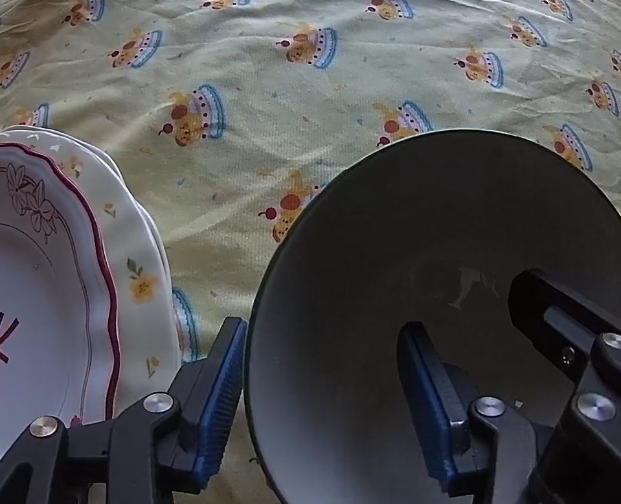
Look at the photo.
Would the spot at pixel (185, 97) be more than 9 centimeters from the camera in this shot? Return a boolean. True
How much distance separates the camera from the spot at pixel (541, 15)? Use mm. 263 millimeters.
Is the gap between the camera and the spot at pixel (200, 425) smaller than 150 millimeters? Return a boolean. True
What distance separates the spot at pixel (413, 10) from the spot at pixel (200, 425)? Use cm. 29.1 centimeters.
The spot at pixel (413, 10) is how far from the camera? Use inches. 9.7 inches.
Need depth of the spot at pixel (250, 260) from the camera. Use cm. 18.3 centimeters.
